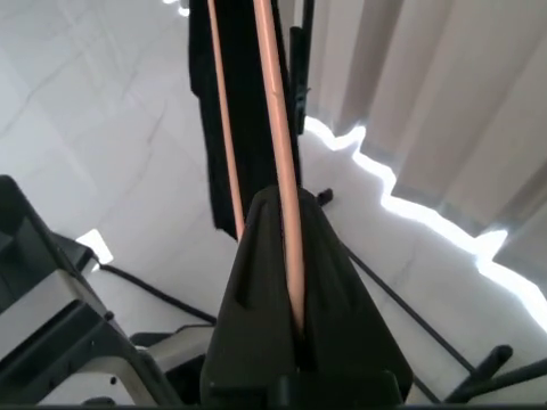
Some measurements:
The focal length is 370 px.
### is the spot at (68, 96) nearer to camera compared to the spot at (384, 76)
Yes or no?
No.

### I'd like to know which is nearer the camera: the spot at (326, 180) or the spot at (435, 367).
spot at (435, 367)

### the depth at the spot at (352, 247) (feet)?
4.2

